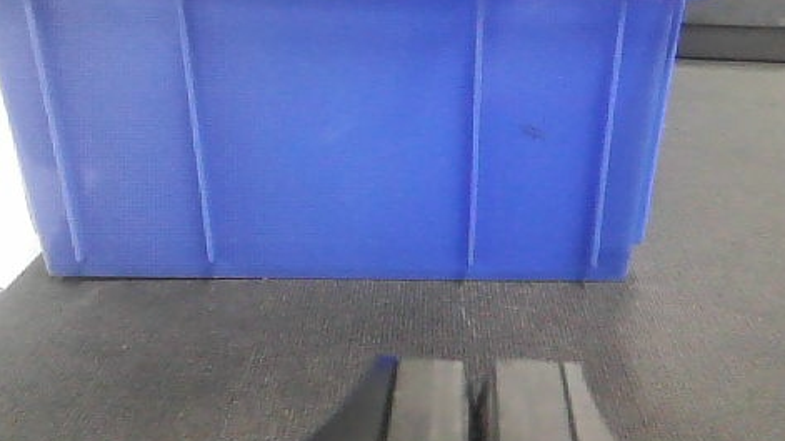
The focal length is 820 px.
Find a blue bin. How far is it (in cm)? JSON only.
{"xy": [337, 95], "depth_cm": 39.2}
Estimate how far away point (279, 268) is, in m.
0.437
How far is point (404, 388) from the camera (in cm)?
10.4
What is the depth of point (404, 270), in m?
0.441
